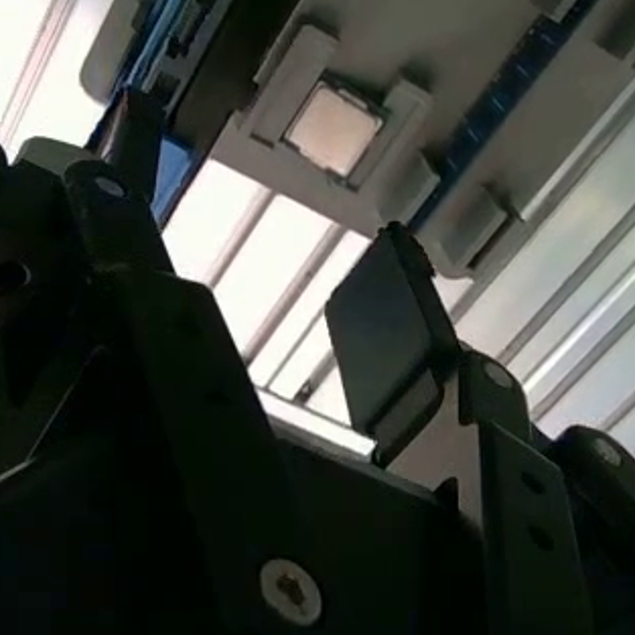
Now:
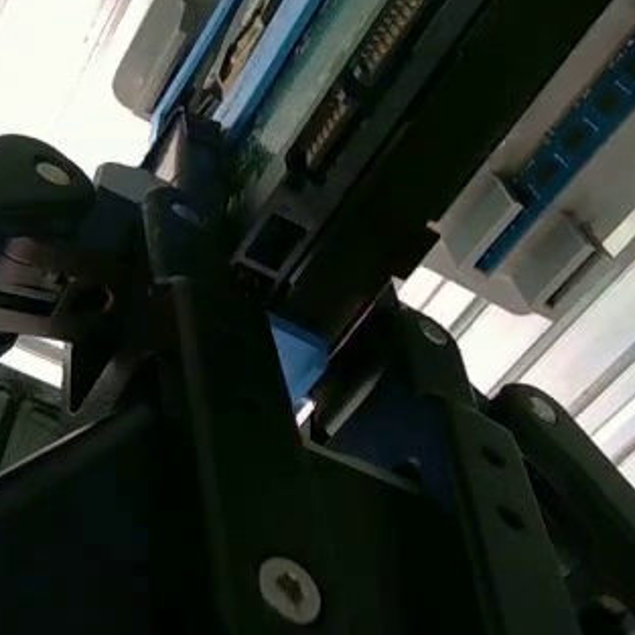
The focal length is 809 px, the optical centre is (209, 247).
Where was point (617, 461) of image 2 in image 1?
[544, 413]
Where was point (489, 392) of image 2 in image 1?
hidden
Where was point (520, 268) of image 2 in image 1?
[447, 237]
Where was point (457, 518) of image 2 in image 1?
on the gripper
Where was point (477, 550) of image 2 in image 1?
on the gripper
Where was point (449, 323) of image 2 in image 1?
hidden
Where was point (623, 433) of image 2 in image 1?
[548, 387]
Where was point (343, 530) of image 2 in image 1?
on the gripper
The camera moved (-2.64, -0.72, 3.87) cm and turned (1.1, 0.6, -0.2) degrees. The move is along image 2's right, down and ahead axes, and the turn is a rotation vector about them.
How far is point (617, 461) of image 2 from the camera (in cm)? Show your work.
Match in image 1: (544, 413)
Lens distortion: small
Without the rotation = (544, 413) rotated by (-1.1, -0.6, 0.2) degrees = (535, 430)
Shift in x = 535 − 617 = -82 px
Pixels from centre = 535 − 209 = 326 px
Depth = (focal length × move right − pixels from centre × move ahead) / shift = (809 × (-2.64) − 326 × 3.87) / (-82) = (-2135.76 − 1261.62) / (-82) = -3397.38 / (-82) = 41.4 cm
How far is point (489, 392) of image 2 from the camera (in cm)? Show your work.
Match in image 1: hidden, so can't triangulate
Estimated depth ≈ 38.7 cm
